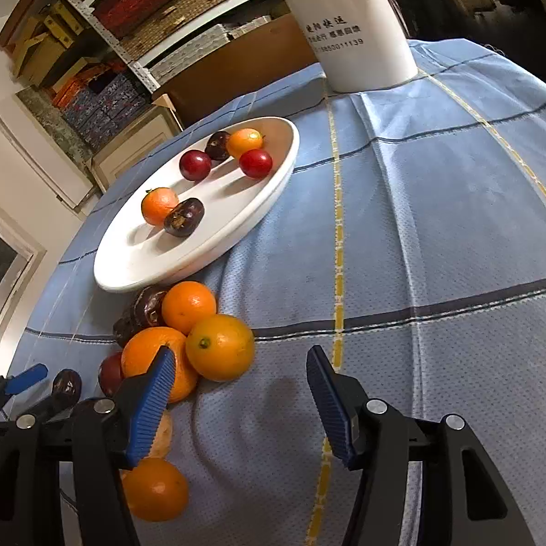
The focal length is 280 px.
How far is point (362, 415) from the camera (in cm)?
7.0
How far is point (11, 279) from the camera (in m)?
1.10
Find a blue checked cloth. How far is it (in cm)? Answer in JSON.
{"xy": [473, 310], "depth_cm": 10.0}
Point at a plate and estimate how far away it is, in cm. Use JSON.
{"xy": [137, 254], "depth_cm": 30.2}
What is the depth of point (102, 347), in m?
0.25
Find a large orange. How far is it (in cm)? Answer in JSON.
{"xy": [188, 303], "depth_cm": 17.1}
